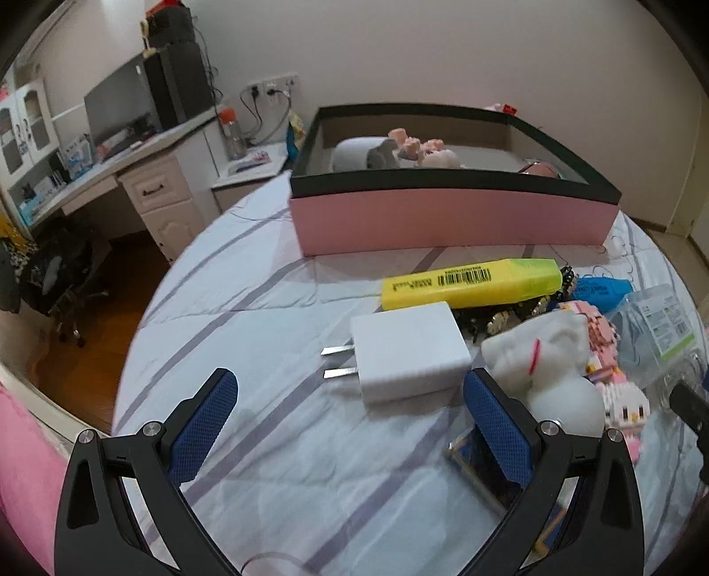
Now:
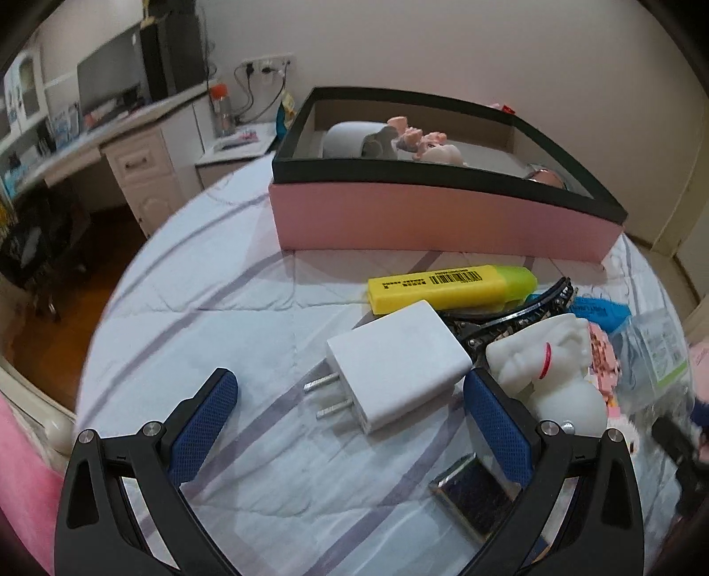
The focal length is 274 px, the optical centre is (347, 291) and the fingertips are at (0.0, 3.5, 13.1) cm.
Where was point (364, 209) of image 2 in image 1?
[372, 214]
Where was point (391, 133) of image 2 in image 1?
[391, 145]
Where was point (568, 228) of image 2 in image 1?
[565, 215]
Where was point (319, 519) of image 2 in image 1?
[343, 485]
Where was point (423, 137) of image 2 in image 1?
[422, 145]
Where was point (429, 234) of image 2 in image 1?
[433, 232]
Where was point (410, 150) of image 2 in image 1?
[411, 158]
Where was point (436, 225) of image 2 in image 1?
[437, 223]
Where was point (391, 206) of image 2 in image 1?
[396, 209]
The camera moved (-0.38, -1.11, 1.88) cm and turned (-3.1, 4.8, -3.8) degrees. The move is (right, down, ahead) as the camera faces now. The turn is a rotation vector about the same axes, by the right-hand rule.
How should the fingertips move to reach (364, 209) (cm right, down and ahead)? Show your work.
In image 1: (372, 214)
Lens distortion: too large to triangulate
Depth by eye ≈ 13.9 cm
Right of the camera = (x − centre x) × depth ÷ focal length = (364 − 347) × 13.9 ÷ 274 = 0.9 cm
Down from the camera = (y − centre y) × depth ÷ focal length = (209 − 291) × 13.9 ÷ 274 = -4.2 cm
From the fingertips = (right, down, depth) − fingertips = (0.9, -4.2, 13.9) − (0.0, 3.5, 13.1) = (0.9, -7.7, 0.8) cm
Between the fingers? no
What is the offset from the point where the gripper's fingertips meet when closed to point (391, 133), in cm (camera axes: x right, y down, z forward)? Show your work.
In image 1: (391, 145)
Lens distortion: too large to triangulate
Depth by eye ≈ 16.6 cm
Right of the camera ≈ 3.0 cm
Down from the camera ≈ -11.0 cm
From the fingertips = (right, down, depth) − fingertips = (3.0, -11.0, 16.6) − (0.0, 3.5, 13.1) = (3.0, -14.5, 3.5) cm
Between the fingers? no
